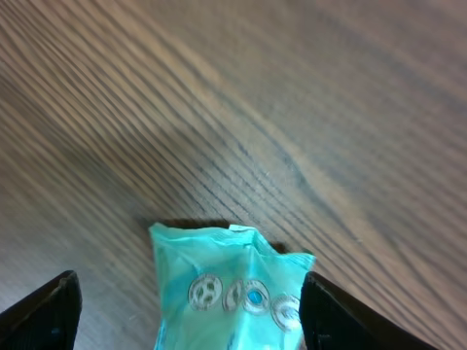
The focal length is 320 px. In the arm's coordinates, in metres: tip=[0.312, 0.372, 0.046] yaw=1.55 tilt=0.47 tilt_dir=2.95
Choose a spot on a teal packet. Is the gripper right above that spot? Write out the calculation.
Teal packet: pixel (229, 282)
Spot straight below the gripper: (178, 248)
Gap right in the picture ≈ 0.024 m
Gap up in the picture ≈ -0.015 m
Picture right, in the arm's axes = (cos(yaw), sin(yaw)) = (cos(1.55), sin(1.55)) = (0.021, 1.000)
Picture up, in the arm's axes = (-sin(yaw), cos(yaw)) = (-1.000, 0.021)
Move = gap right × picture right + gap up × picture up = 0.024 × (0.021, 1.000) + (-0.015) × (-1.000, 0.021) = (0.016, 0.024) m
Target = tip + move = (0.312, 0.372) + (0.016, 0.024) = (0.328, 0.396) m
Length of the move = √(0.016² + 0.024²) = 0.029 m
Lined up (within 0.02 m)? 0.029 ≥ 0.02, so no
